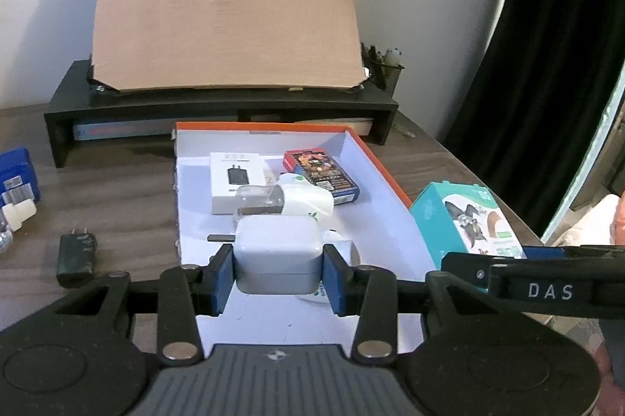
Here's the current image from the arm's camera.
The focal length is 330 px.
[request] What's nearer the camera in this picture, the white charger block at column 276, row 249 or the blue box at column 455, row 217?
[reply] the white charger block
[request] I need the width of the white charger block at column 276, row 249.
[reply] 3.7 cm
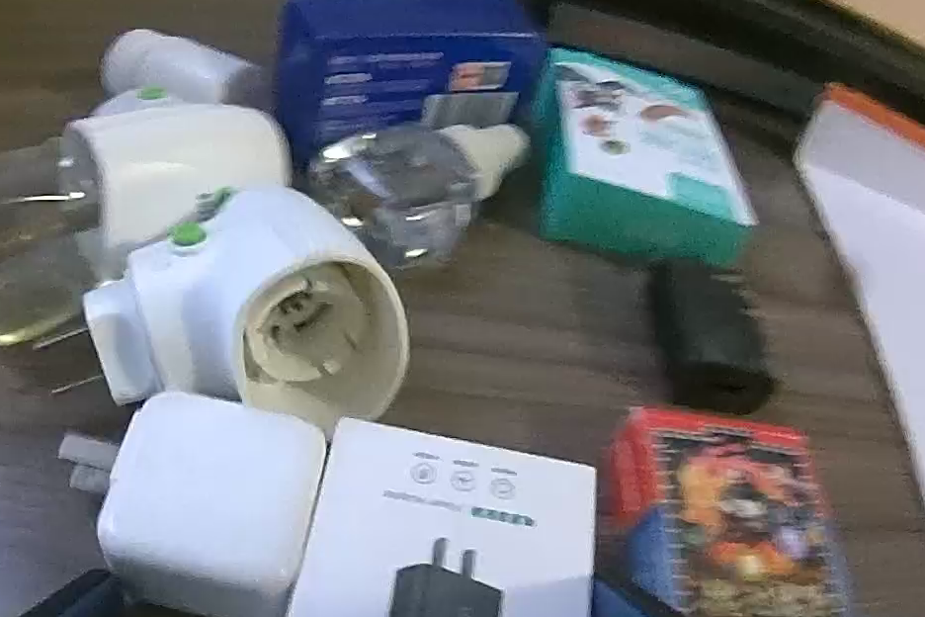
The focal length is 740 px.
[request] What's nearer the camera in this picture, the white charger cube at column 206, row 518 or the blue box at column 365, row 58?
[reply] the white charger cube
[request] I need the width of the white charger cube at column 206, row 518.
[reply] 4.0 cm
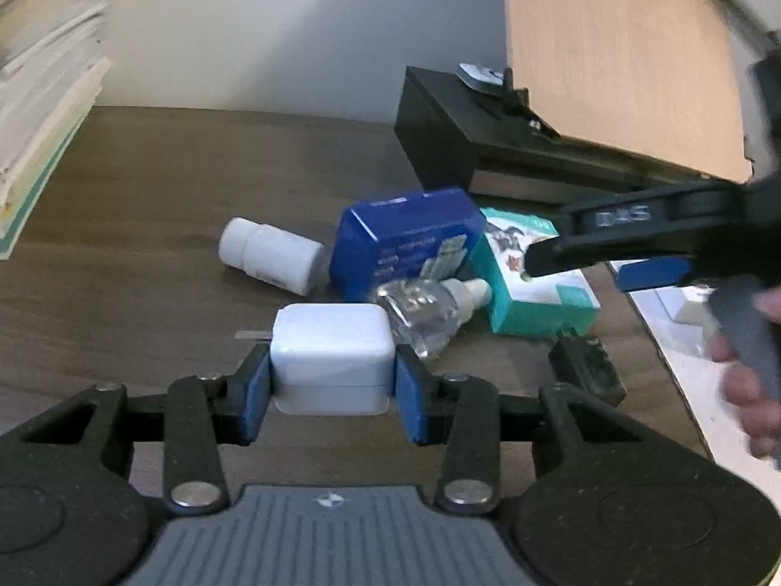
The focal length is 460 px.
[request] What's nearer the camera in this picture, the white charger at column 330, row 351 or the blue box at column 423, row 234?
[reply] the white charger
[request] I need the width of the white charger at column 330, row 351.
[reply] 3.4 cm
